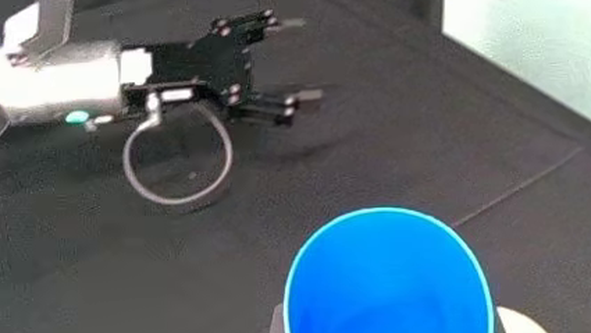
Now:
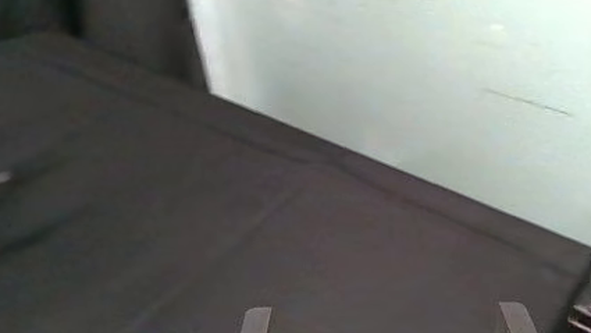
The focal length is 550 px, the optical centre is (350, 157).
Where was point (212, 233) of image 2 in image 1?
[475, 187]
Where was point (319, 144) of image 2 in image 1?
[582, 122]
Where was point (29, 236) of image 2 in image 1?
[308, 149]
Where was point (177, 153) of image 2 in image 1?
[438, 101]
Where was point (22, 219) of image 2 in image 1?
[302, 132]
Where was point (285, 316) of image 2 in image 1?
[550, 287]
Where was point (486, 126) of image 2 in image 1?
out of view
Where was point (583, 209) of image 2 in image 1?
out of view
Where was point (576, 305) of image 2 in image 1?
out of view
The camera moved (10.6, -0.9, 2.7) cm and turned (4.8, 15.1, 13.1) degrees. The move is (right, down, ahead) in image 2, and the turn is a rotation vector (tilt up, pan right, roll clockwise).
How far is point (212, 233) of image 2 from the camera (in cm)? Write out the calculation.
Same point in image 1: (475, 187)
Lens distortion: small
Corrected for the turn = (475, 187) rotated by (-4.8, -15.1, -13.1) degrees = (338, 220)
Disparity in x = 338 − 212 = 126 px
Pixels from centre = 338 − 350 = -12 px
Depth = (focal length × move right − pixels from centre × move ahead) / disparity = (550 × 10.6 − (-12) × 2.7) / 126 = (5830 − (-32.4)) / 126 = 5862.4 / 126 = 46.5 cm
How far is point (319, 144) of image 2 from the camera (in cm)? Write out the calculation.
Same point in image 1: (582, 122)
Lens distortion: small
Corrected for the turn = (582, 122) rotated by (-4.8, -15.1, -13.1) degrees = (418, 137)
Disparity in x = 418 − 319 = 99 px
Pixels from centre = 418 − 350 = 68 px
Depth = (focal length × move right − pixels from centre × move ahead) / disparity = (550 × 10.6 − 68 × 2.7) / 99 = (5830 − 183.6) / 99 = 5646.4 / 99 = 57.0 cm
